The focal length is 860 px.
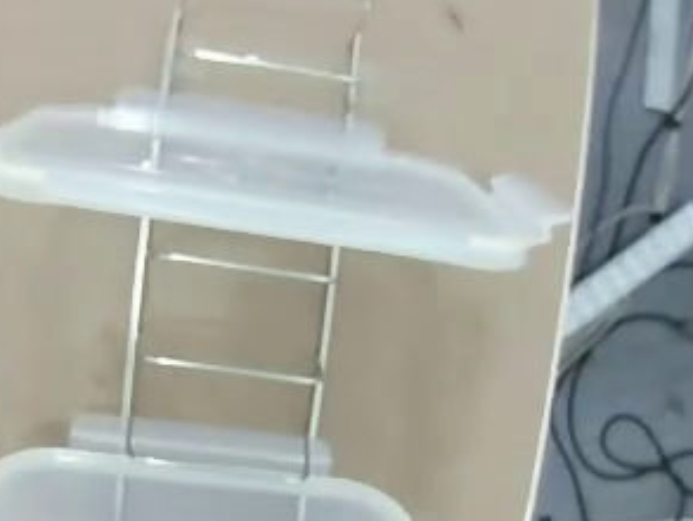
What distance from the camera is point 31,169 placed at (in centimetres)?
23.8

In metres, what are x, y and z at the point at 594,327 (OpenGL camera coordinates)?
(0.419, -0.104, -1.412)

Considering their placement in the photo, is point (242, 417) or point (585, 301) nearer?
point (242, 417)

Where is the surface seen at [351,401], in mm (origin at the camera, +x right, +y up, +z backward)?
(3, -68, -415)

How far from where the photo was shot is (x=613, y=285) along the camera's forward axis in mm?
1381

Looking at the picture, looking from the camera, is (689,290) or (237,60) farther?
(689,290)

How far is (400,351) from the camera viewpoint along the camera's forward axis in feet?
1.371

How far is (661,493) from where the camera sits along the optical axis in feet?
4.778

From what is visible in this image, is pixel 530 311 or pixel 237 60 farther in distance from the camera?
pixel 530 311

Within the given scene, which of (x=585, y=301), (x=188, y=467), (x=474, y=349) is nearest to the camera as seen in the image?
(x=188, y=467)

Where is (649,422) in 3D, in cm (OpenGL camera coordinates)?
(53.8, -27.0, -144.1)

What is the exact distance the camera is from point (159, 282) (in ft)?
1.308

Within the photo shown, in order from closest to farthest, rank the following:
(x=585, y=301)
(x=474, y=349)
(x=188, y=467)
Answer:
(x=188, y=467) < (x=474, y=349) < (x=585, y=301)

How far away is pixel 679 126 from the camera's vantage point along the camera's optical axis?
141.9cm

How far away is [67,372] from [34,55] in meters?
0.153

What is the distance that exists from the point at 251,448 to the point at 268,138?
5.82 inches

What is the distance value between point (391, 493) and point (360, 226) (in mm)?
213

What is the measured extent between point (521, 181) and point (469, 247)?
0.174 meters

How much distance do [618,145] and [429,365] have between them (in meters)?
1.093

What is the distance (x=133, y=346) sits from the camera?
0.397 meters

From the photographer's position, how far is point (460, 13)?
41.7cm

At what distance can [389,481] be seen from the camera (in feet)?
1.378

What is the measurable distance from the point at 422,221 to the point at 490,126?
0.577ft
